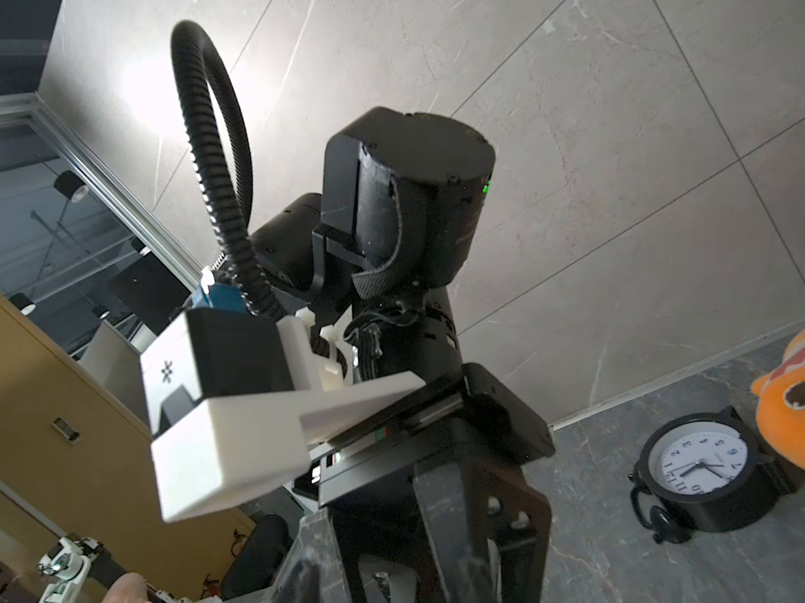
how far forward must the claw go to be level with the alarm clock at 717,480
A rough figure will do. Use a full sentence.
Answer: The alarm clock at 717,480 lies ahead of the gripper tips, along the gripper axis, by 23 cm.
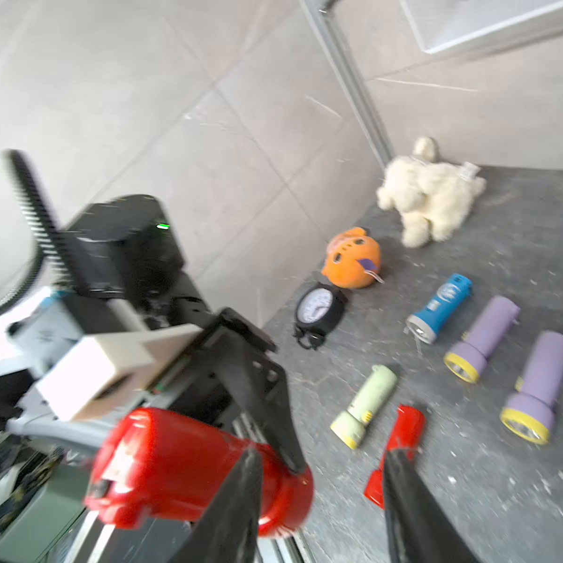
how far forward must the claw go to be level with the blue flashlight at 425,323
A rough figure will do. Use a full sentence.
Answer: The blue flashlight at 425,323 lies ahead of the gripper tips, along the gripper axis, by 34 cm.
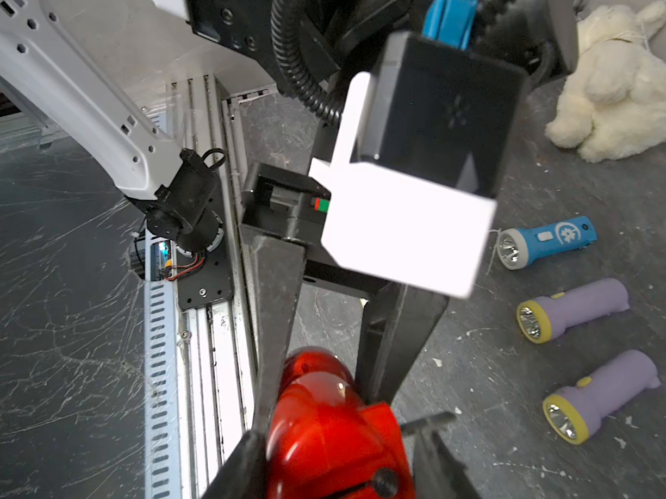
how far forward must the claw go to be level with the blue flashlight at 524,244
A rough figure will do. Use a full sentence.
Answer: The blue flashlight at 524,244 lies ahead of the gripper tips, along the gripper axis, by 33 cm.
